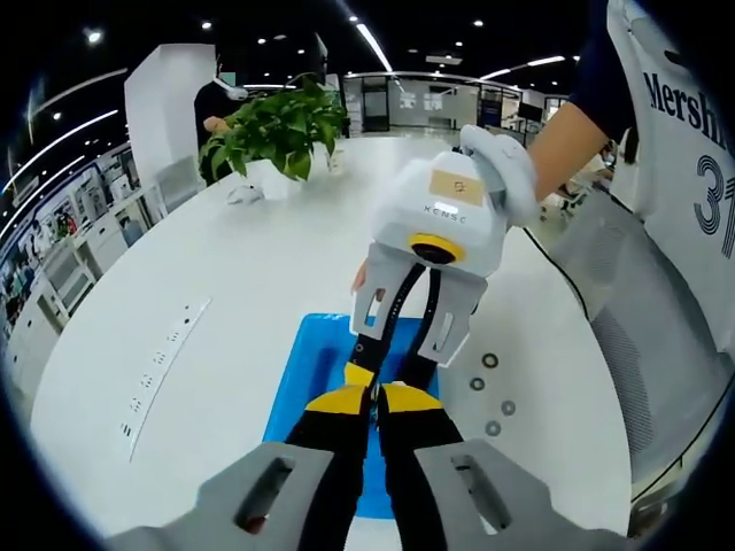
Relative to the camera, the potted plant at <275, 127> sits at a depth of 444 millimeters.
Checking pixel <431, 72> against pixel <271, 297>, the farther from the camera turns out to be pixel <431, 72>.
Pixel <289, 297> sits 318 millimeters from the camera.
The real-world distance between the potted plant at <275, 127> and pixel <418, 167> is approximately 503 millimeters.
